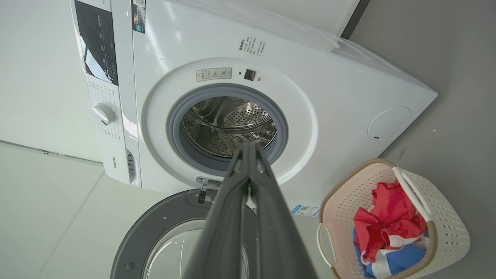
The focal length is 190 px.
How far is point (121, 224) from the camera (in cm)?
112.0
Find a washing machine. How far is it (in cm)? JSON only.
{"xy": [216, 76], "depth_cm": 42.9}
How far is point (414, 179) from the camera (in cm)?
39.1
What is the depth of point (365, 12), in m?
0.816
